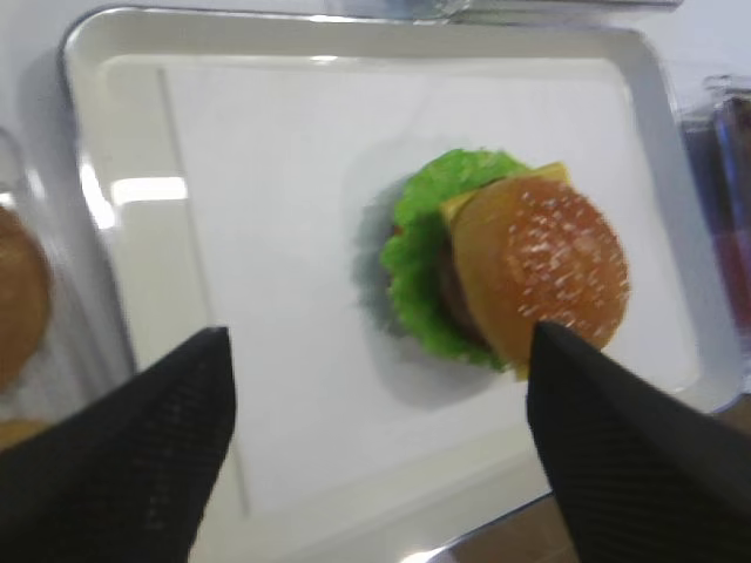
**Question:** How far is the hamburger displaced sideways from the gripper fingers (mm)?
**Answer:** 60 mm right to line up with the hamburger.

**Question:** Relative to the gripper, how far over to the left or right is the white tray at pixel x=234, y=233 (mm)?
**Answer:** Close to 63 mm left.

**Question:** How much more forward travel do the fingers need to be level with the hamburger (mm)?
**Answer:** Roughly 116 mm.

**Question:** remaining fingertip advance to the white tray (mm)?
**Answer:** Approximately 141 mm.

